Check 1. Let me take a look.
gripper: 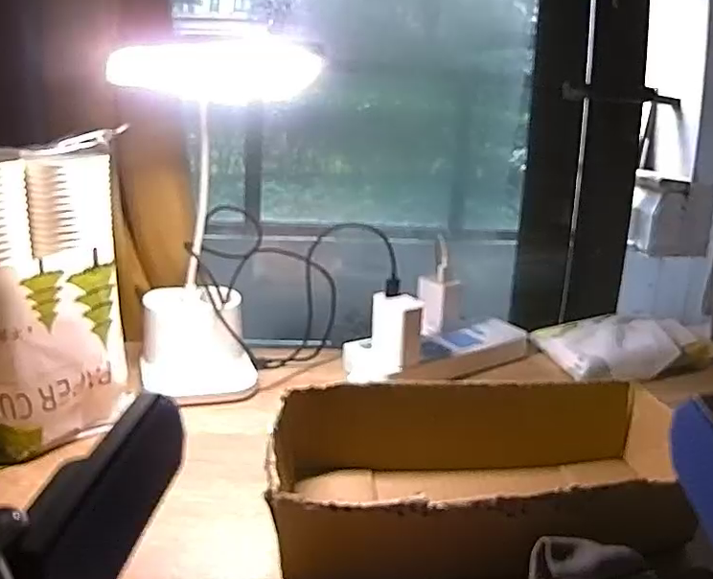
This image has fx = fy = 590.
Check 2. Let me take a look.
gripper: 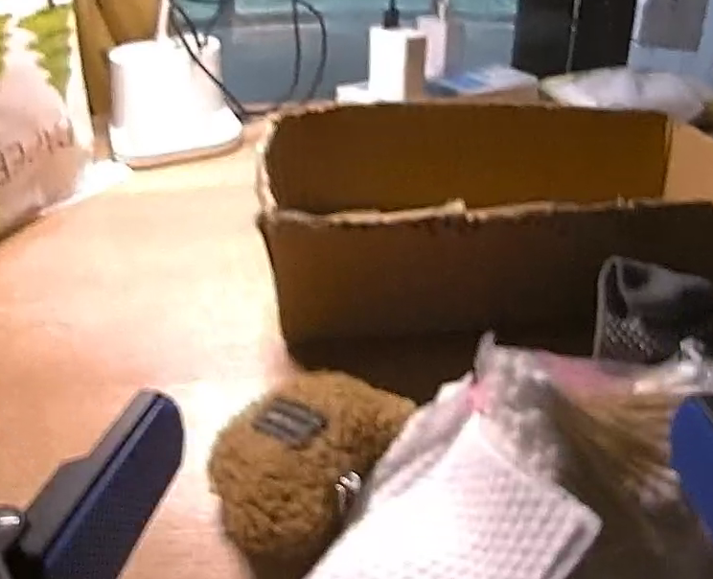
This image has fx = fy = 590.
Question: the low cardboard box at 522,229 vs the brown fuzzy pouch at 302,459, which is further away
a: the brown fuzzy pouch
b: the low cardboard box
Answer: b

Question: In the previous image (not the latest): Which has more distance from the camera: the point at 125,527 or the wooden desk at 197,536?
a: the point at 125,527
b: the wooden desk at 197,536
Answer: b

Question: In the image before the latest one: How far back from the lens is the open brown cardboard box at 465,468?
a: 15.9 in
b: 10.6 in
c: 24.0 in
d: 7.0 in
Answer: a

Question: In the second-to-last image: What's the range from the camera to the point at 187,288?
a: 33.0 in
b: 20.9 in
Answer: b

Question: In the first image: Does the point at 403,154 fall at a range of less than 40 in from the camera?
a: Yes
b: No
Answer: a

